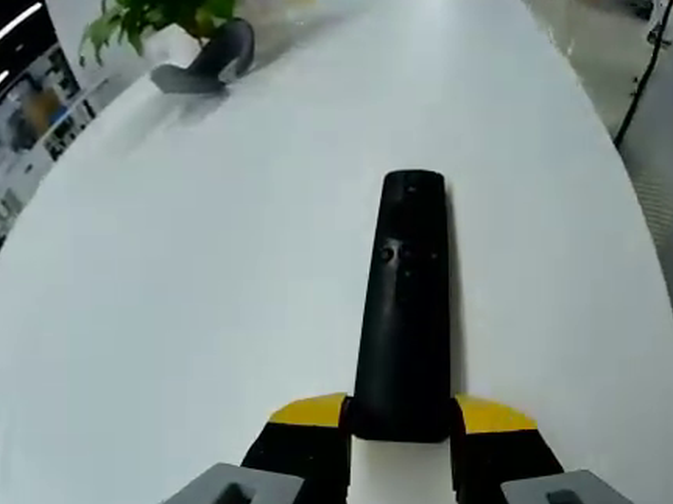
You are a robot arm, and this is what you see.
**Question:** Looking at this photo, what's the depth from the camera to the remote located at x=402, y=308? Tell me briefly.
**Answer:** Approximately 0.125 m.

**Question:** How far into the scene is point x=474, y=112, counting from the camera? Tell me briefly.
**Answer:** Point x=474, y=112 sits about 0.230 m away.

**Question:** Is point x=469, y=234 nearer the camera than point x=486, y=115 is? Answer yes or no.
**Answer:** Yes

